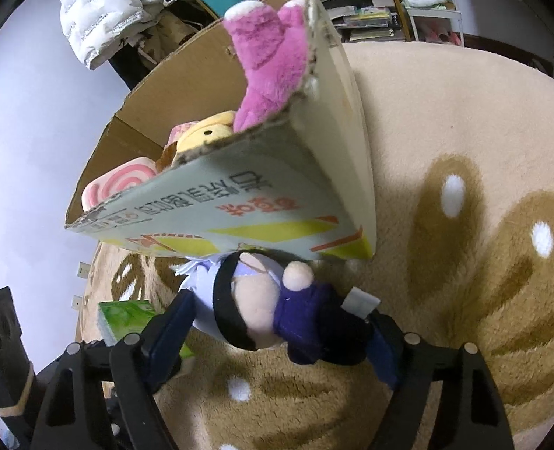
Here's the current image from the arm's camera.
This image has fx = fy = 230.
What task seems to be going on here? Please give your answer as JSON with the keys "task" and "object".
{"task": "handling a soft toy with a gripper next to a box of toys, possibly to put it in the box", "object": "purple, white and beige soft toy"}

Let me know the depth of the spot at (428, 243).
It's roughly 10.8 cm from the lens.

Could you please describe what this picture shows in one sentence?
A black gripper is around a purple, white and beige soft toy on a tan spotted fabric surface, beside a cardboard box holding other plush toys.

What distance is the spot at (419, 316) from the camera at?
Roughly 9.8 cm from the viewpoint.

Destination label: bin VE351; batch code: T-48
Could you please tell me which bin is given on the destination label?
Bin VE351

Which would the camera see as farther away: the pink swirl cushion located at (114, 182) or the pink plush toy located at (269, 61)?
The pink swirl cushion is farther.

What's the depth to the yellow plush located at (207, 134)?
Around 16.3 cm.

